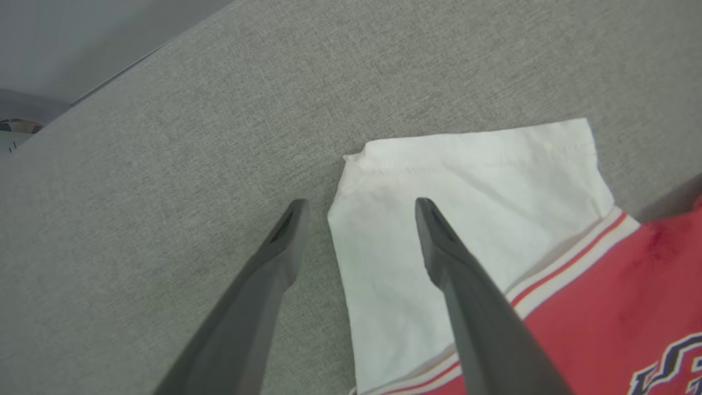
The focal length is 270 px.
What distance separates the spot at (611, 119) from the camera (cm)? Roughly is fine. 13 cm
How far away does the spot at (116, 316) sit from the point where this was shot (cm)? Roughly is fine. 13 cm
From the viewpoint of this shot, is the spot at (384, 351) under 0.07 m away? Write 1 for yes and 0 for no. 0
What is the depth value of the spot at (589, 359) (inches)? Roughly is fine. 5 in
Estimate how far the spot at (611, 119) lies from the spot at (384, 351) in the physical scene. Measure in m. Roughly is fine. 0.16 m
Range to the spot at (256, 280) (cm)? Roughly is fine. 7 cm
